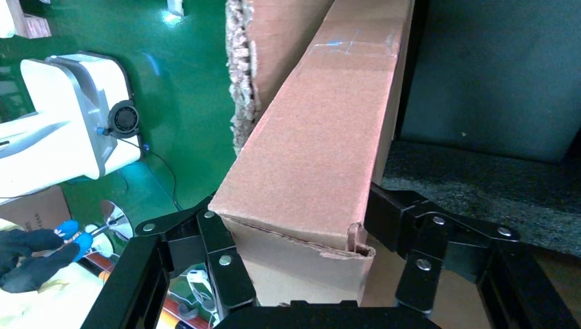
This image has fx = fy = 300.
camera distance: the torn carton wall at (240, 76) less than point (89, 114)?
Yes
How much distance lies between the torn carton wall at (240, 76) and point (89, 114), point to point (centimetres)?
Approximately 172.9 centimetres
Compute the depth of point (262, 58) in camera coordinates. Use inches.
Approximately 7.3 inches
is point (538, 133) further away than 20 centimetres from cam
Yes
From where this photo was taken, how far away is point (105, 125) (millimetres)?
Approximately 1637 millimetres
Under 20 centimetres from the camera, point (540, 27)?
No
